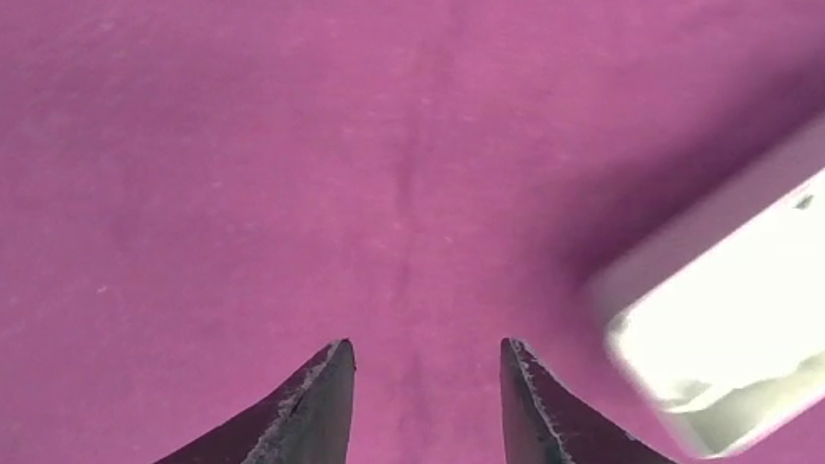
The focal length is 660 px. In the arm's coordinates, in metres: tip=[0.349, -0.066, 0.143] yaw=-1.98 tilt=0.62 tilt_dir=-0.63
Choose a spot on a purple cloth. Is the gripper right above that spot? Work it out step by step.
Purple cloth: pixel (269, 96)
Where the gripper would land: (392, 228)
Error right in the image ≈ -0.046 m
Error up in the image ≈ 0.053 m
Image right, in the arm's axes = (cos(yaw), sin(yaw)) = (cos(-1.98), sin(-1.98)) = (-0.398, -0.917)
Image up, in the arm's axes = (-sin(yaw), cos(yaw)) = (0.917, -0.398)
Move = error right × image right + error up × image up = -0.046 × (-0.398, -0.917) + 0.053 × (0.917, -0.398) = (0.067, 0.021) m
Target = tip + move = (0.349, -0.066) + (0.067, 0.021) = (0.416, -0.045) m
Distance to move = √(0.067² + 0.021²) = 0.070 m
Lined up (within 0.02 m)? 0.070 ≥ 0.02, so no
